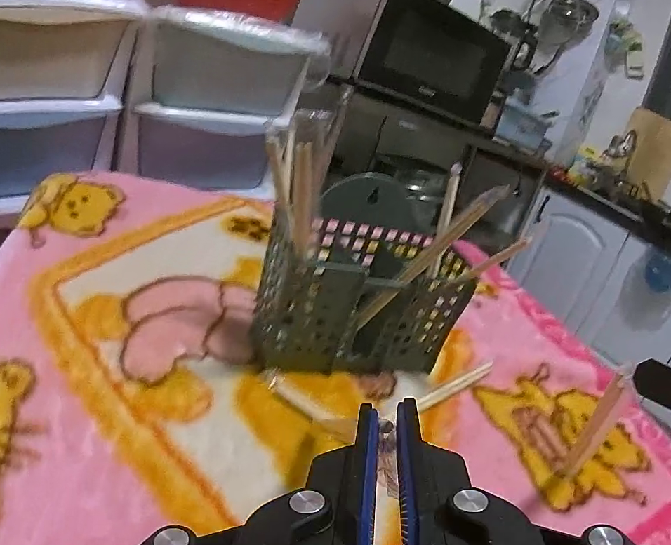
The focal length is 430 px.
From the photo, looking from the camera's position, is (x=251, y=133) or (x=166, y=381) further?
(x=251, y=133)

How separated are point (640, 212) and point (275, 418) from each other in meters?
1.798

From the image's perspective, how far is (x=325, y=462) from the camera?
0.294 feet

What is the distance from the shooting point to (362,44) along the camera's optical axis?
835mm

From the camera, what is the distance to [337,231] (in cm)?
38.5

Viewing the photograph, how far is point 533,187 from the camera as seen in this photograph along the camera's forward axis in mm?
1657

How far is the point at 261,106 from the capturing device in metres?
0.785

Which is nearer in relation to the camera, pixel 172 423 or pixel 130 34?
pixel 172 423

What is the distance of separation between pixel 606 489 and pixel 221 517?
34.2 cm

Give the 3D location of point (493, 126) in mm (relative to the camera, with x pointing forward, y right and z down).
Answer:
(1250, 485, -471)

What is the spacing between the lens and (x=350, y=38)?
33.85 inches

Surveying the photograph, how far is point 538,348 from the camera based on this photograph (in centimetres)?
53.1

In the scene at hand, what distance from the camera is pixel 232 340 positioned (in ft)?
1.227

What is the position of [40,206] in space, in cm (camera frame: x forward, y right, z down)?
(46.9, -38.8, -9.6)

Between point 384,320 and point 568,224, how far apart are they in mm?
1545

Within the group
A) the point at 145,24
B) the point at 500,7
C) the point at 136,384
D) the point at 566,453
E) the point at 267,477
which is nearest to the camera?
the point at 267,477

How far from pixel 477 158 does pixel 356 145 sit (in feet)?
2.359

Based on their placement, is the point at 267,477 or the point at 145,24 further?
the point at 145,24

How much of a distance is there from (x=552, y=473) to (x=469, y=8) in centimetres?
166.6

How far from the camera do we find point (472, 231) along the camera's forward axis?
1.601 metres

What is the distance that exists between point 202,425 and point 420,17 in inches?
36.00

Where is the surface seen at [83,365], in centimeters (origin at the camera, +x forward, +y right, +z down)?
(28.8, -19.6, 6.6)

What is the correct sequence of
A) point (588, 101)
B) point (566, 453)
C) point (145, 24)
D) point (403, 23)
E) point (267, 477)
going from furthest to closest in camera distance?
point (588, 101) → point (403, 23) → point (145, 24) → point (566, 453) → point (267, 477)
